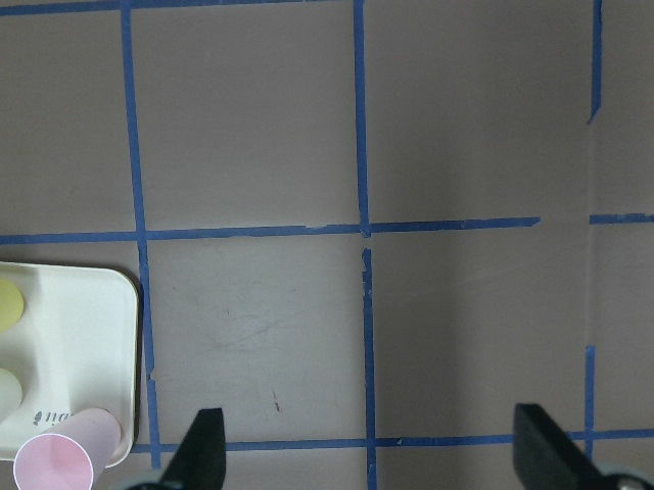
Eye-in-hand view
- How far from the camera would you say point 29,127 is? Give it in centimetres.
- Estimated at 50.0 cm.
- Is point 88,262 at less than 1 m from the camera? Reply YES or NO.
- YES
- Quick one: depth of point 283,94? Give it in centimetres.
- Maybe 49.4 cm.
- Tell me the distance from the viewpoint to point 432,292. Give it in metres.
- 0.512 m.
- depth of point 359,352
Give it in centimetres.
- Approximately 51.9 cm.
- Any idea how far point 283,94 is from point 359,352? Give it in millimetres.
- That's roughly 288 mm.
